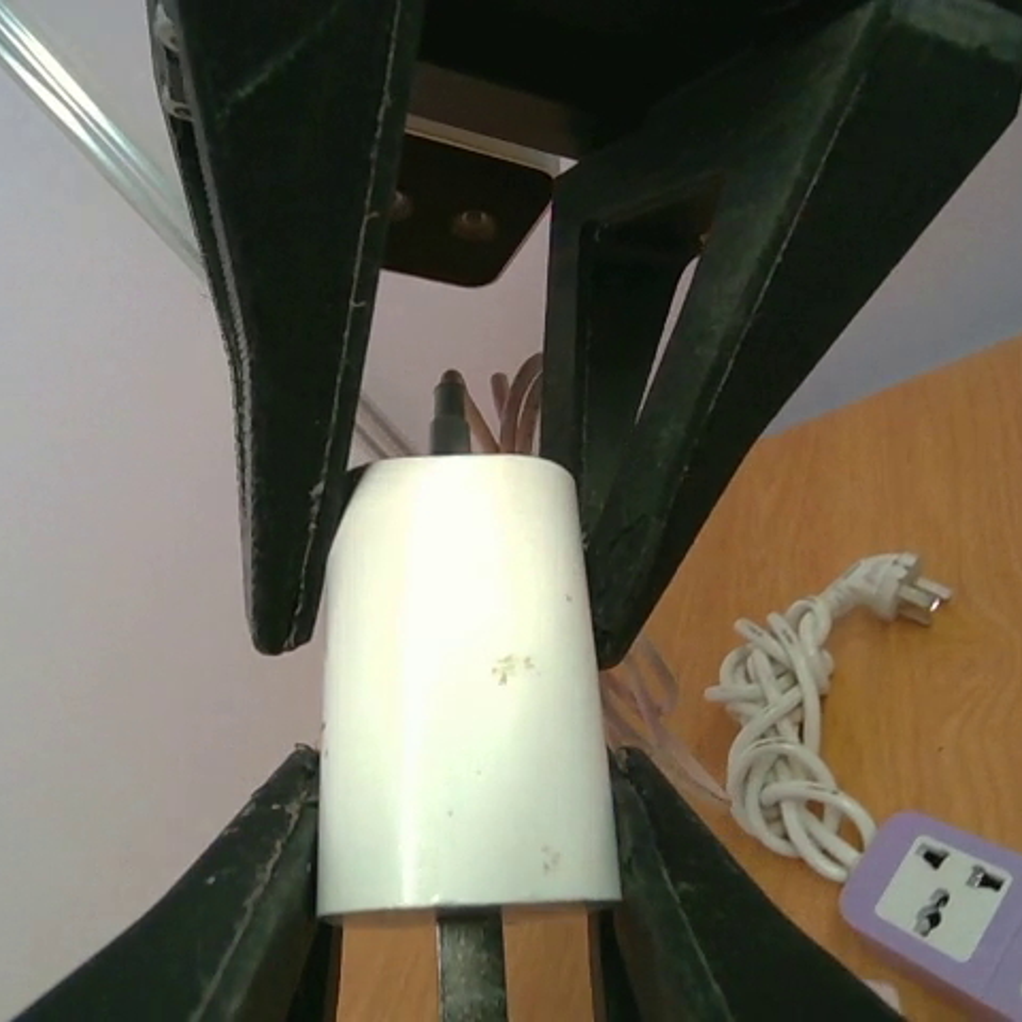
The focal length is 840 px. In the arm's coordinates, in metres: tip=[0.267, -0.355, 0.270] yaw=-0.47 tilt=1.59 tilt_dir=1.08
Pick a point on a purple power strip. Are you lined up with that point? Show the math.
Purple power strip: pixel (1018, 937)
Going straight down, the gripper lands at: (471, 799)
Error right in the image ≈ 0.028 m
Error up in the image ≈ 0.106 m, after correcting for the viewing angle (in raw pixels, the point is below the landing spot)
Image right, in the arm's axes = (cos(yaw), sin(yaw)) = (cos(-0.47), sin(-0.47)) = (0.892, -0.453)
Image up, in the arm's axes = (-sin(yaw), cos(yaw)) = (0.453, 0.892)
Move = error right × image right + error up × image up = 0.028 × (0.892, -0.453) + 0.106 × (0.453, 0.892) = (0.073, 0.082) m
Goal = tip + move = (0.267, -0.355) + (0.073, 0.082) = (0.340, -0.273) m
Distance to move = √(0.073² + 0.082²) = 0.110 m
Lined up (within 0.02 m)? 0.110 ≥ 0.02, so no
